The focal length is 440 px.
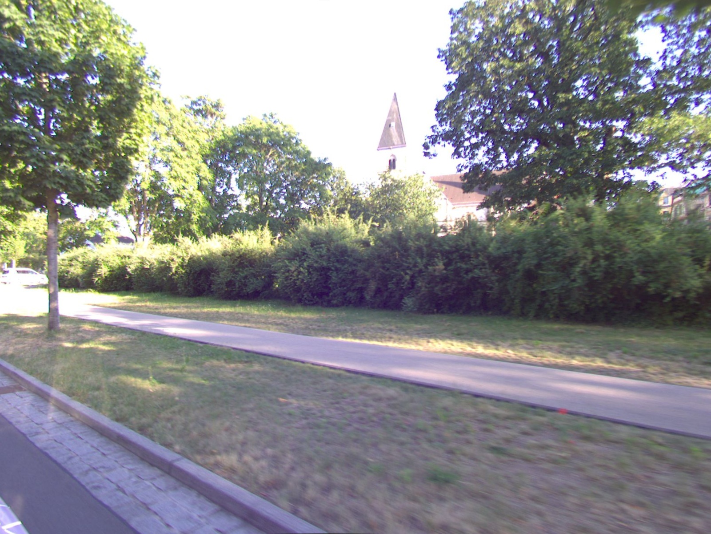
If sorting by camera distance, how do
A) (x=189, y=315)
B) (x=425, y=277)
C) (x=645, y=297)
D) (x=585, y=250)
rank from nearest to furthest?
(x=585, y=250) < (x=645, y=297) < (x=425, y=277) < (x=189, y=315)

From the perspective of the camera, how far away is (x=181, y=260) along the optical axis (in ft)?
56.1

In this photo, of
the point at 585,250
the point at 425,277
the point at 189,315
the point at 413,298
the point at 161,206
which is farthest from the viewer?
the point at 161,206

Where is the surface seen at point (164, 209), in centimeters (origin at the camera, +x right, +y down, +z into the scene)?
(-2423, -708, 5466)

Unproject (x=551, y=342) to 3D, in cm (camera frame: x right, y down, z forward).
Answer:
(311, 117, 731)

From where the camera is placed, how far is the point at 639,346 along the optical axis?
6.74 meters

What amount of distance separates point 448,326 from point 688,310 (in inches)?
176

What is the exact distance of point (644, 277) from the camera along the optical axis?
737cm

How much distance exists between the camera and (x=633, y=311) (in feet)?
27.0

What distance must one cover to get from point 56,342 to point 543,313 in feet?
31.4

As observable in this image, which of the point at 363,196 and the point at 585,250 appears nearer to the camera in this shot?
the point at 585,250

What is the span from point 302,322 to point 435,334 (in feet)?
11.3

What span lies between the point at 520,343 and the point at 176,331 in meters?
6.97

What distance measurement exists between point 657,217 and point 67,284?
30219 mm

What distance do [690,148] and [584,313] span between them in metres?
23.5

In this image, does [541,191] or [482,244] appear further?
[541,191]

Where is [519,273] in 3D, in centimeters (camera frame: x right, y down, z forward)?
(337, 12, 941)

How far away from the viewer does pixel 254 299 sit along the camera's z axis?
15341 mm

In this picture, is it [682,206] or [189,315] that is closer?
[682,206]

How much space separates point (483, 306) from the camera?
10346 mm

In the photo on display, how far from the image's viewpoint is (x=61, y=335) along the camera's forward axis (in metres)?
8.62

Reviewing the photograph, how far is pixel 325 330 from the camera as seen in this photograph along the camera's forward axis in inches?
375

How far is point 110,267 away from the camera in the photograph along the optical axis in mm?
21295
